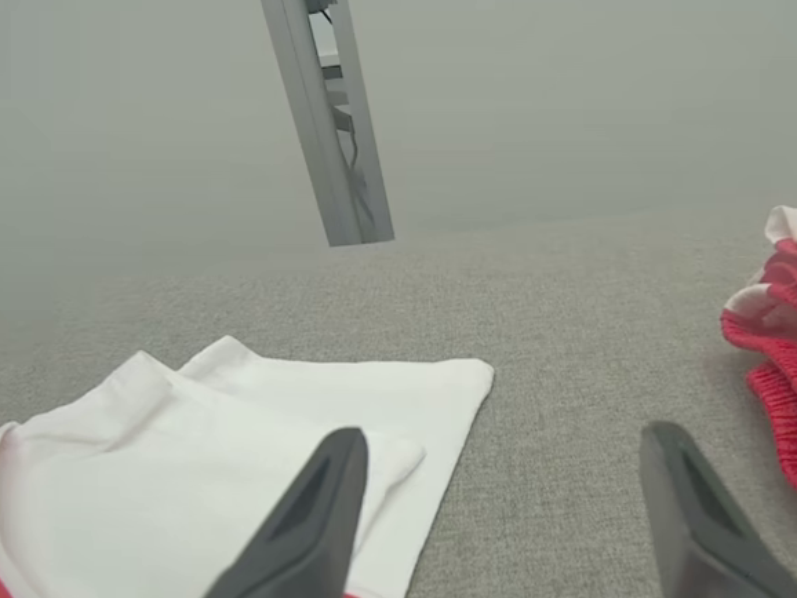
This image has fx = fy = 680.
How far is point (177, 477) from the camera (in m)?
0.215
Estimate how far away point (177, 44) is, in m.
0.592
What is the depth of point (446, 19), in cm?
59.1
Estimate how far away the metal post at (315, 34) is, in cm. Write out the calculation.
True size: about 7.0 cm
Edge pixels: (273, 44), (351, 27)
Size in the image = sqrt((351 - 273)^2 + (44 - 27)^2) = 80 px
Distance from the camera = focal length * true size / size in the image = 680 * 7.0 / 80 = 59.5 cm
